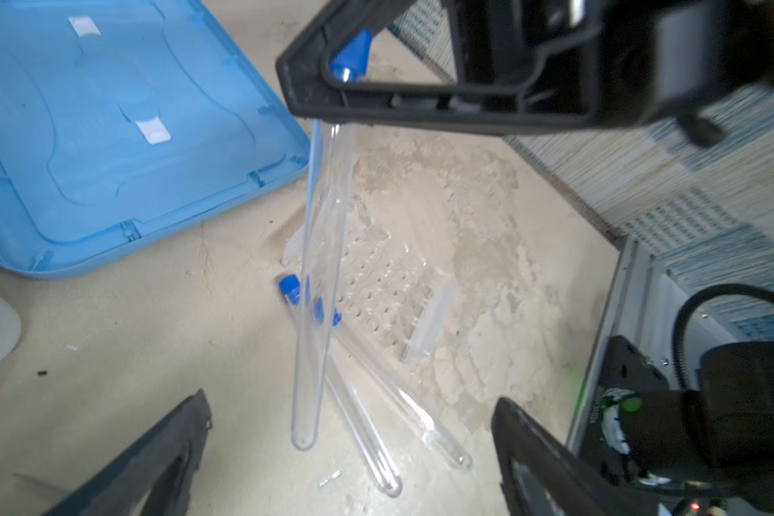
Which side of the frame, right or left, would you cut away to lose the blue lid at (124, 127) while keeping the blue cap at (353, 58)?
left
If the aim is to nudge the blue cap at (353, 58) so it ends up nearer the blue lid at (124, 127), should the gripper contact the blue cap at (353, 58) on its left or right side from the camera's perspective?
right
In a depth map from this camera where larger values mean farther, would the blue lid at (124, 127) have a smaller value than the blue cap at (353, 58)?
no
